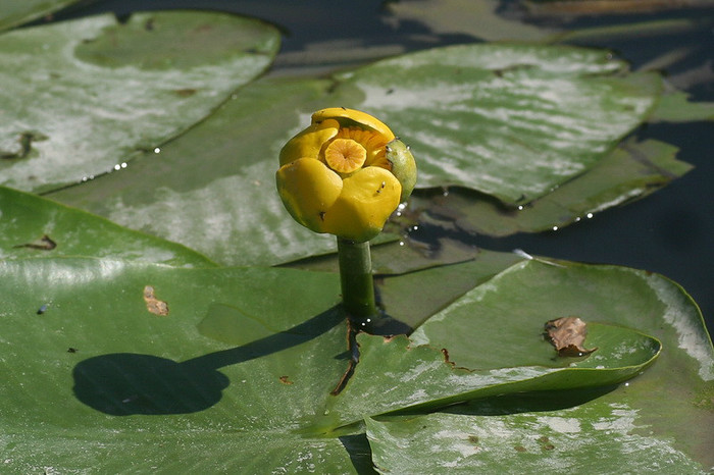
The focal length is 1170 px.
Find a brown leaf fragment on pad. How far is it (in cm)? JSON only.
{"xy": [567, 336], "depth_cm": 36.6}
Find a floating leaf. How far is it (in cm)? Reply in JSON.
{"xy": [292, 101], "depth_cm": 48.4}
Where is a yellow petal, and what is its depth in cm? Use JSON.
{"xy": [353, 119], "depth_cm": 32.3}
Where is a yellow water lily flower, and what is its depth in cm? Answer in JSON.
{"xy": [345, 174], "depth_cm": 31.6}
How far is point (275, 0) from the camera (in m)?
0.604
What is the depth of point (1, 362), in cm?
32.8
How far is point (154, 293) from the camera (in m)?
0.360
